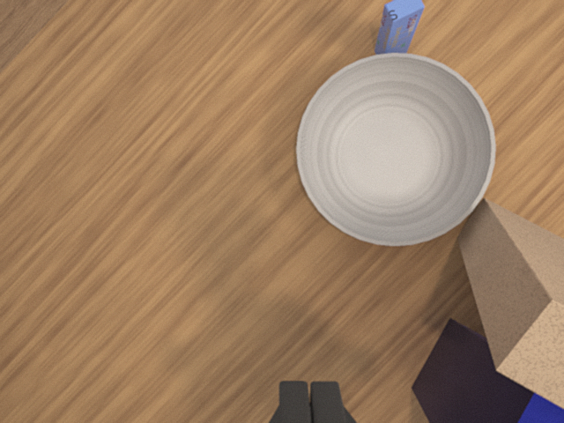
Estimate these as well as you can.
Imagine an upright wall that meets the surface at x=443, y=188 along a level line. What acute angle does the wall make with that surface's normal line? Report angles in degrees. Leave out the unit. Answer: 39
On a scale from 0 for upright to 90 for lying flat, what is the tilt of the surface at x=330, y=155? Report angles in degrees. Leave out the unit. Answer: 55
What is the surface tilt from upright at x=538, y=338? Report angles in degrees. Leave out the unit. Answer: 70
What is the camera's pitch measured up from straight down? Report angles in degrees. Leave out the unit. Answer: 7
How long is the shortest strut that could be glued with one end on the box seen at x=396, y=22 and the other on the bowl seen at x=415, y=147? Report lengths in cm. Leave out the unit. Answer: 0.5
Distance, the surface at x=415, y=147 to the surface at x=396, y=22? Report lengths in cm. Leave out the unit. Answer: 10.2
